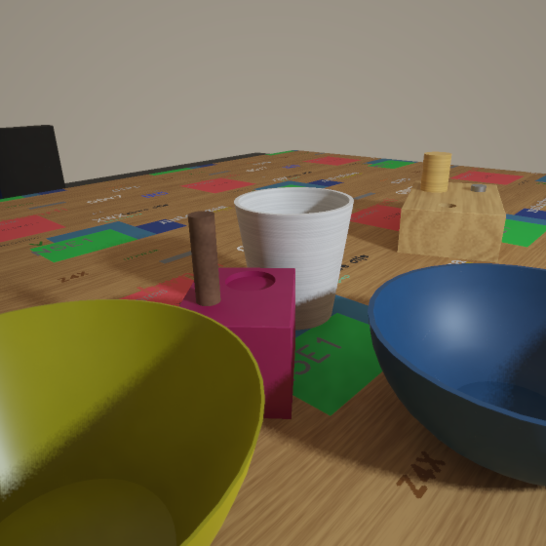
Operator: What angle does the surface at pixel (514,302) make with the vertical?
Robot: 21 deg
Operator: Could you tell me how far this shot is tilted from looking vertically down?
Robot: 67 deg
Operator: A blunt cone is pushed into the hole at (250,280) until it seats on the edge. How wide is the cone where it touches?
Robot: 3.3 centimeters
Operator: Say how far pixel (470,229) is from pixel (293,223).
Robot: 25.2 centimeters
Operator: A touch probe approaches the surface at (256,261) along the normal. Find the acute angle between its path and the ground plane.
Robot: 8 deg
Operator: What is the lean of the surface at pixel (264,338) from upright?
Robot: 0 deg
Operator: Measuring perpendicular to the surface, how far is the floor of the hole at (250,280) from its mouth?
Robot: 0.4 centimeters
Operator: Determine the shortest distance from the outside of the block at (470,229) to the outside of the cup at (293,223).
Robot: 14.4 centimeters
